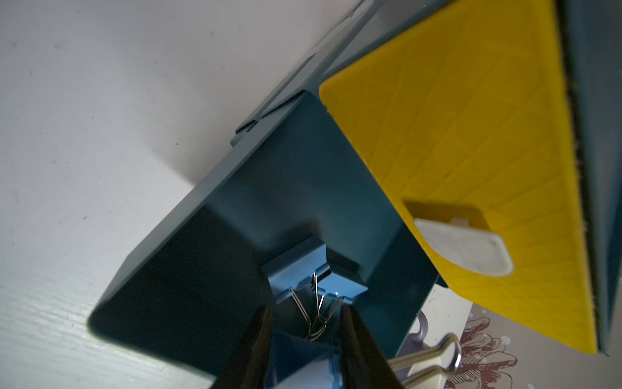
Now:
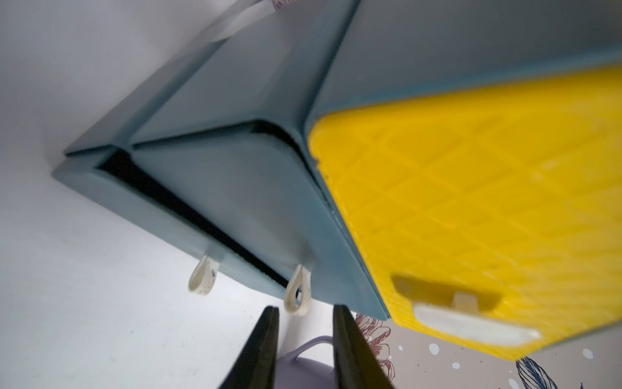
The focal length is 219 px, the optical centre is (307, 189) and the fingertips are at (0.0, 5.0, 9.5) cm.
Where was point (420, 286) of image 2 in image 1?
[426, 210]
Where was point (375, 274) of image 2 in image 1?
[391, 200]
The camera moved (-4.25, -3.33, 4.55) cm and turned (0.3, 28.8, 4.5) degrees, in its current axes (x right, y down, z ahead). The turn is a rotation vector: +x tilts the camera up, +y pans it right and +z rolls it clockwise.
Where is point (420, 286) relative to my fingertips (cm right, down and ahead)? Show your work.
Match in image 1: (426, 210)
Lens distortion: small
Corrected for the turn = (426, 210) rotated by (-0.3, -28.8, -4.5) degrees = (307, 204)
Parallax in x = 307 - 420 = -113 px
Pixels from centre = 307 - 307 = 0 px
Depth = (focal length × move right - pixels from centre × move ahead) / parallax = (219 × (-4.25) - 0 × 4.55) / (-113) = (-930.75 - 0) / (-113) = -930.75 / (-113) = 8.2 cm
Right of the camera ≈ 4.3 cm
Down from the camera ≈ 3.4 cm
From the fingertips = (right, down, depth) - fingertips = (4.3, 3.4, 8.2) - (0.0, 5.0, 9.5) = (4.3, -1.6, -1.3) cm
Is that point where the fingertips would close? no
